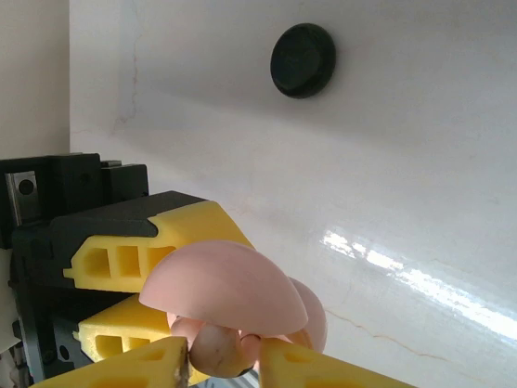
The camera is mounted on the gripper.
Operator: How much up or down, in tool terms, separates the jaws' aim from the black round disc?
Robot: 6.4 centimeters up.
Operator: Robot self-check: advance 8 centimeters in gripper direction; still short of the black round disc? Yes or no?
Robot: Yes.
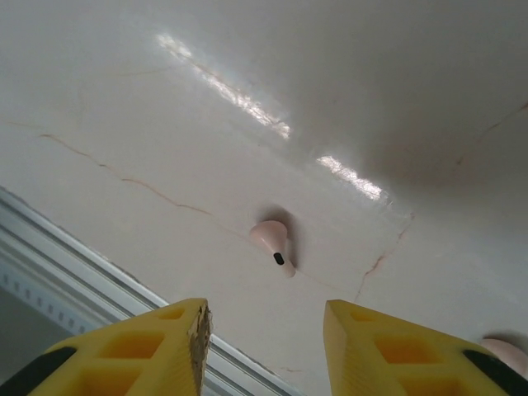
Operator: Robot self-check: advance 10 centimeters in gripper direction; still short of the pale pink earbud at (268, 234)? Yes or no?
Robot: No.
